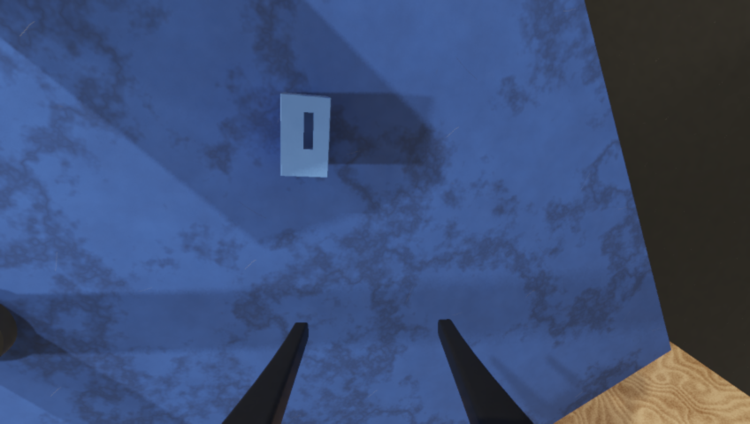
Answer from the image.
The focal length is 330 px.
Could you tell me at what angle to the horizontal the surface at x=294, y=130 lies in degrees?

0

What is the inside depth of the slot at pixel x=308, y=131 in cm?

1

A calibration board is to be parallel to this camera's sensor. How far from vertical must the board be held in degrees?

66

